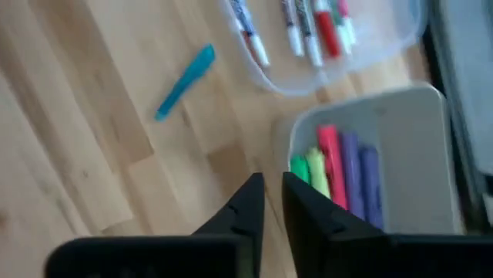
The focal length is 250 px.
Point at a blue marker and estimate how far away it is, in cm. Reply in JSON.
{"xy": [197, 69], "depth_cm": 23.4}
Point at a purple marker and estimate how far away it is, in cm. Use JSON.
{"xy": [350, 141], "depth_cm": 25.7}
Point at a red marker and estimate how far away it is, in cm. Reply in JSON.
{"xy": [334, 51], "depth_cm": 25.9}
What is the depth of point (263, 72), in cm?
25.3
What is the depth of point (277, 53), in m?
0.252
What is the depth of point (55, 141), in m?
0.225
